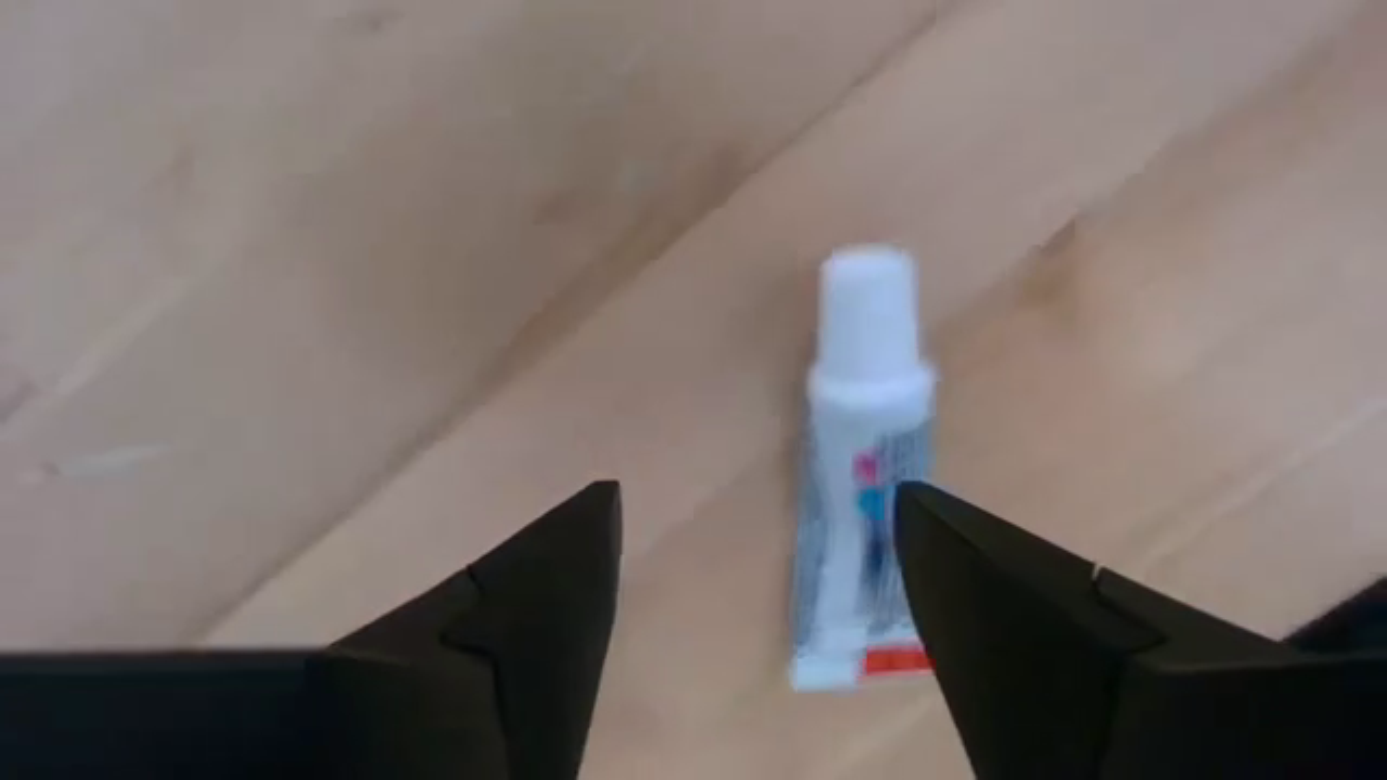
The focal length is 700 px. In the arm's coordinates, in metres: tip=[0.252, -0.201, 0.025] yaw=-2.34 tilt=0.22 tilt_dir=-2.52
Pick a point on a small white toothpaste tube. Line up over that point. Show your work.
Small white toothpaste tube: at (870, 453)
Spot straight below the gripper: (712, 425)
Offset right in the image ≈ 0.025 m
Offset up in the image ≈ 0.001 m
Image right, in the arm's axes = (cos(yaw), sin(yaw)) = (cos(-2.34), sin(-2.34)) = (-0.696, -0.718)
Image up, in the arm's axes = (-sin(yaw), cos(yaw)) = (0.718, -0.696)
Move = offset right · image right + offset up · image up = 0.025 · (-0.696, -0.718) + 0.001 · (0.718, -0.696) = (-0.017, -0.019) m
Goal = tip + move = (0.252, -0.201) + (-0.017, -0.019) = (0.235, -0.220) m
Distance to move = √((-0.017)² + (-0.019)²) = 0.025 m
Lined up before the move (within 0.02 m)? 0.025 ≥ 0.02, so no
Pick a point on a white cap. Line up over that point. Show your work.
White cap: at (870, 321)
Spot straight below the gripper: (712, 425)
Offset right in the image ≈ 0.022 m
Offset up in the image ≈ 0.026 m
Image right, in the arm's axes = (cos(yaw), sin(yaw)) = (cos(-2.34), sin(-2.34)) = (-0.696, -0.718)
Image up, in the arm's axes = (-sin(yaw), cos(yaw)) = (0.718, -0.696)
Move = offset right · image right + offset up · image up = 0.022 · (-0.696, -0.718) + 0.026 · (0.718, -0.696) = (0.003, -0.034) m
Goal = tip + move = (0.252, -0.201) + (0.003, -0.034) = (0.255, -0.235) m
Distance to move = √(0.003² + (-0.034)²) = 0.034 m
Lined up before the move (within 0.02 m)? 0.034 ≥ 0.02, so no
